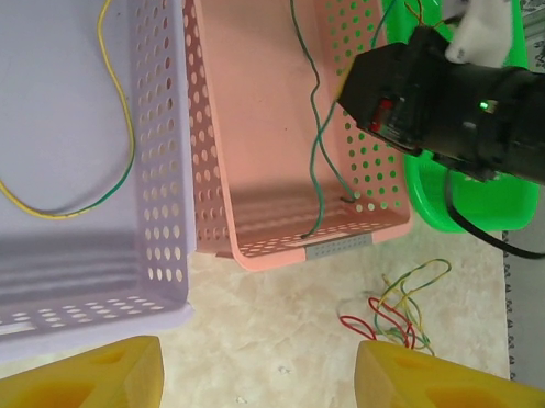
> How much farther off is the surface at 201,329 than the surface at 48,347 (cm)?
roughly 14.4cm
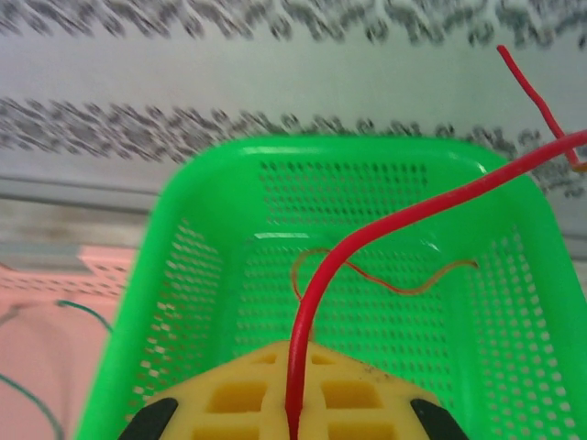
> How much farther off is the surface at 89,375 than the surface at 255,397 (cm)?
roughly 21.8cm
